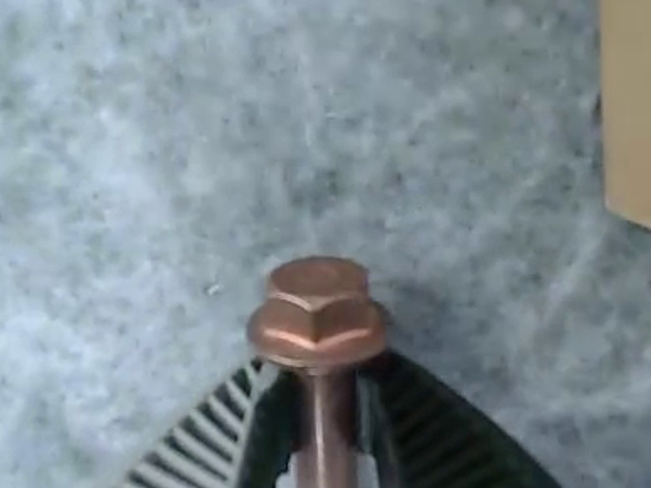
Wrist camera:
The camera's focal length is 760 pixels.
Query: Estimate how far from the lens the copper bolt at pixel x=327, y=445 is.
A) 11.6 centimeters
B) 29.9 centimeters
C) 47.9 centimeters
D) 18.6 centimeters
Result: A
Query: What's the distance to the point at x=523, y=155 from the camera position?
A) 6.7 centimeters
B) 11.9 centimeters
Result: B
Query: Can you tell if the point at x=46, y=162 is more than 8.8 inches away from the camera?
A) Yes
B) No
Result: B
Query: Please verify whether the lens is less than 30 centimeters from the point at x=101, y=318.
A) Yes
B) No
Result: A
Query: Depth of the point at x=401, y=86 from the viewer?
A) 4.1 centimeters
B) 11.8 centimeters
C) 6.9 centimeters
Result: B
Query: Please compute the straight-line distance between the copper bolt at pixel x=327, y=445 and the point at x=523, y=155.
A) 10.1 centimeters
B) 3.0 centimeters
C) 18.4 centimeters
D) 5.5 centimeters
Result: D
